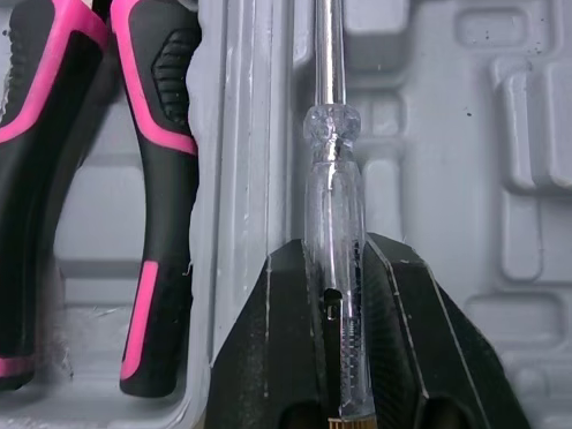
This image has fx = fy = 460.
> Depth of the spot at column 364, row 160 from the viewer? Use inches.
4.4 in
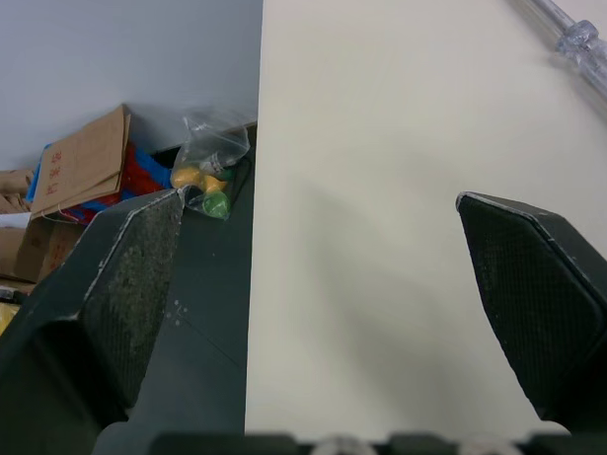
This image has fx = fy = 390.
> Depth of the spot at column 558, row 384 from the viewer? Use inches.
2.5 in
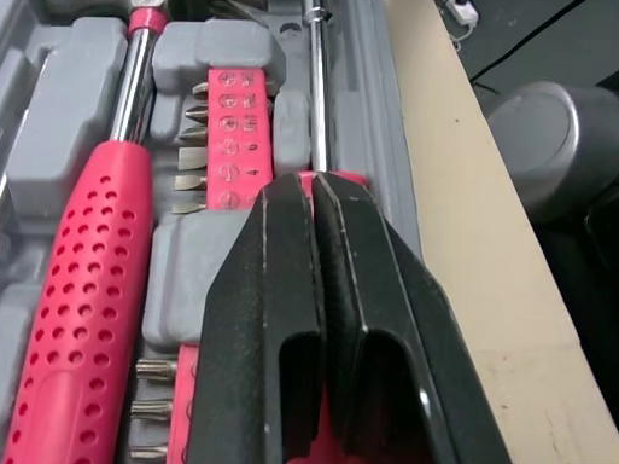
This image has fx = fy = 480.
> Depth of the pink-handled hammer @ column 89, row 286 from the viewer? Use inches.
3.8 in
